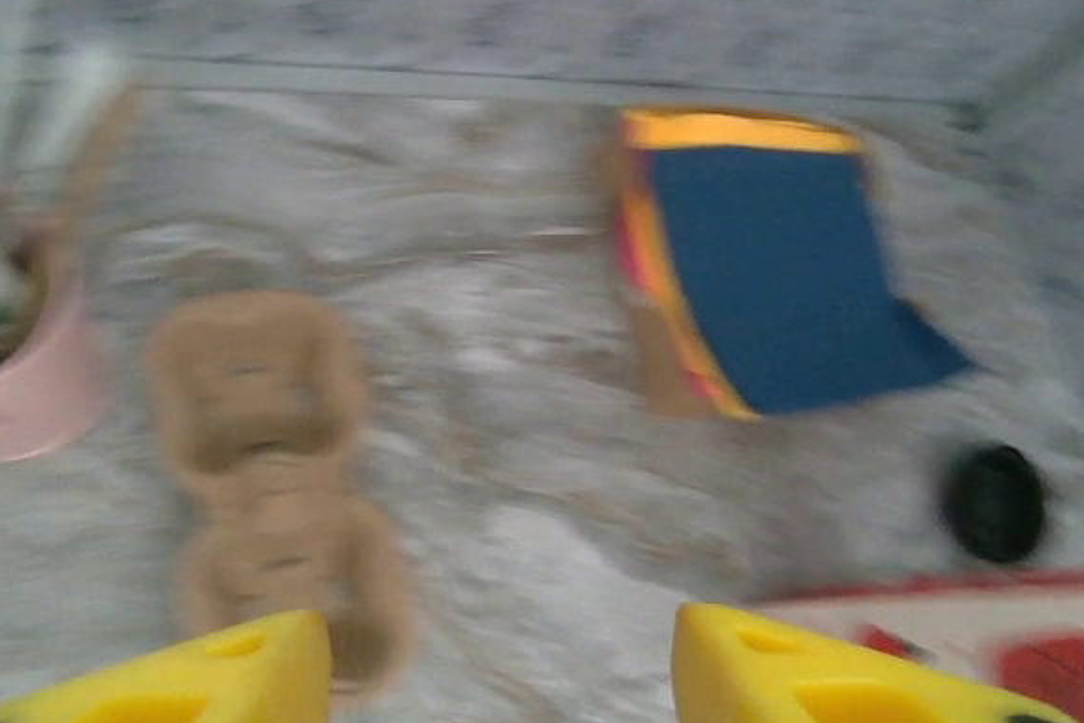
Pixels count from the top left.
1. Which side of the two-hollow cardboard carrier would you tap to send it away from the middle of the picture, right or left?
right
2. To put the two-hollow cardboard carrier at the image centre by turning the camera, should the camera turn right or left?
left
